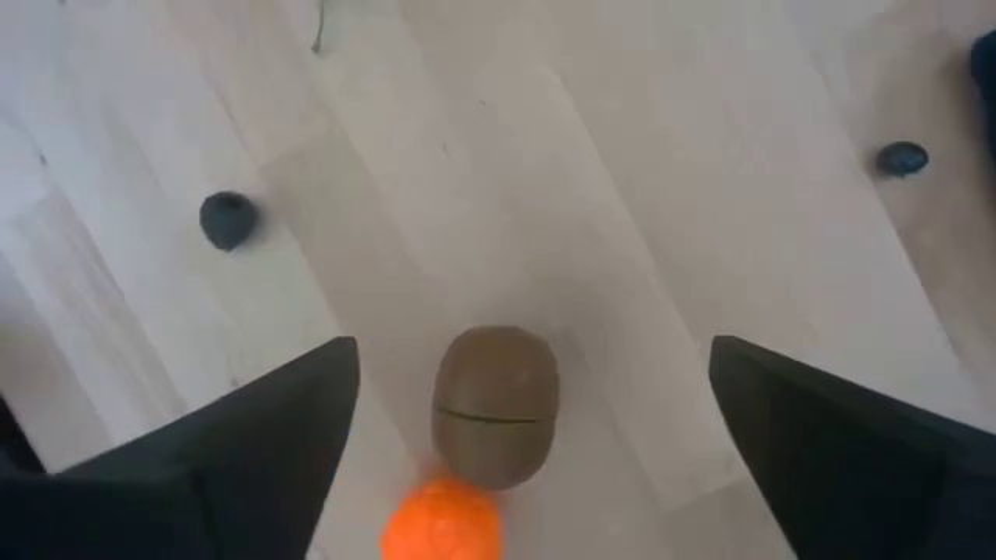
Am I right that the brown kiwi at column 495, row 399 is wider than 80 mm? No.
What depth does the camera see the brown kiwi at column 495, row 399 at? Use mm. 189
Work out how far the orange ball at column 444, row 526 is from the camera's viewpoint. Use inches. 8.2
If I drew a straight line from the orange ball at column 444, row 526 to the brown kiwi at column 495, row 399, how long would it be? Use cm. 6.4
